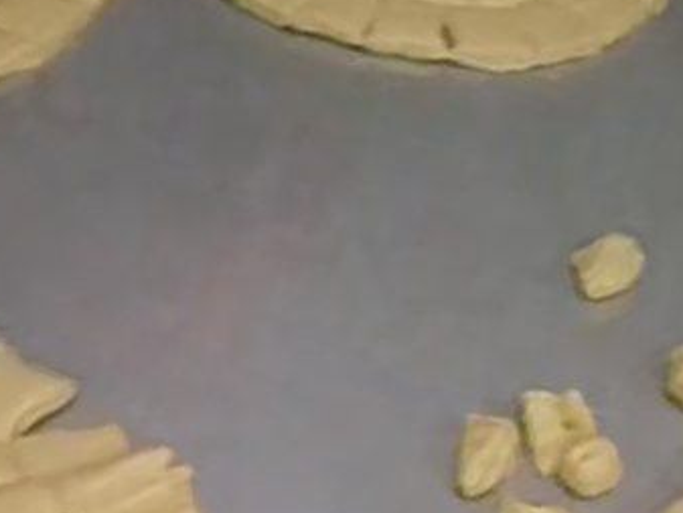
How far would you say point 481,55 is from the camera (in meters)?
0.82

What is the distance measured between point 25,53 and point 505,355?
0.35 meters

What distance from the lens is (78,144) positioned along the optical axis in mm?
764

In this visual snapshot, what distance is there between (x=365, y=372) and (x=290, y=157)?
14.7 centimetres

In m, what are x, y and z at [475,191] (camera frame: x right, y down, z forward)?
(0.072, -0.035, 0.742)

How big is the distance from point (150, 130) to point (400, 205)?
0.481 ft

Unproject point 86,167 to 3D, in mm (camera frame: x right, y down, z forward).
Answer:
(-136, -48, 751)

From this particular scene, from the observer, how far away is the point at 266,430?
0.63 metres

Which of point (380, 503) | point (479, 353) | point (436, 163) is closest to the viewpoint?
point (380, 503)

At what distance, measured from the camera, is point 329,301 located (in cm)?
68.6

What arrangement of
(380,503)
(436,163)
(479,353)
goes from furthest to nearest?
1. (436,163)
2. (479,353)
3. (380,503)

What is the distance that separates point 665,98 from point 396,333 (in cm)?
24.2

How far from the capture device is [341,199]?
0.73 meters

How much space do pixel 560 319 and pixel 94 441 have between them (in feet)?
0.77

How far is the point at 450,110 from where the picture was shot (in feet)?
2.58

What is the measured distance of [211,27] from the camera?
2.730 feet

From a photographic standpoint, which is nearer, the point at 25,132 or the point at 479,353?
the point at 479,353

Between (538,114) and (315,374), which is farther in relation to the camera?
(538,114)

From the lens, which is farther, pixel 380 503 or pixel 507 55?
pixel 507 55

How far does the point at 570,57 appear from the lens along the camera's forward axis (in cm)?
83.2

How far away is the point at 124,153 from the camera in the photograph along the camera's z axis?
756 mm

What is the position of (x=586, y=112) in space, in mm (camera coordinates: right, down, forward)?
(140, -82, 790)

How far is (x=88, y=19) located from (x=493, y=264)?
30.5cm
